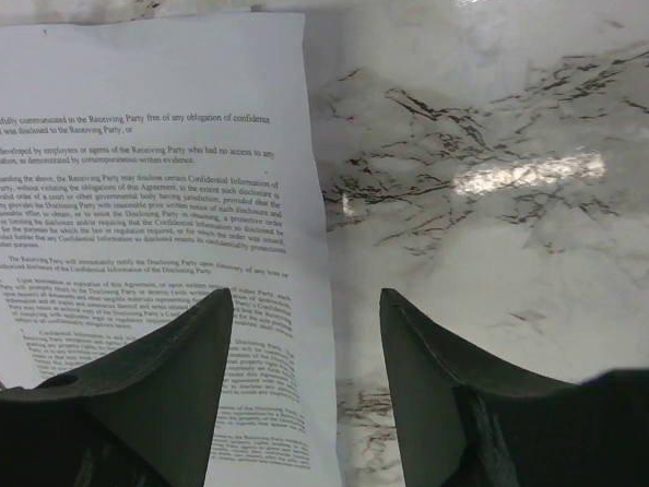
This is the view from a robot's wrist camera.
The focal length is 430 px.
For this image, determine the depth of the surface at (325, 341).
Approx. 8.6 in

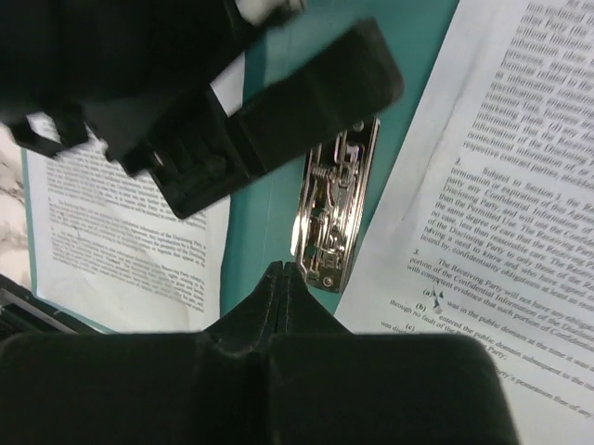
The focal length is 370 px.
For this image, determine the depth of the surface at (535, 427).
Approx. 7.2 in

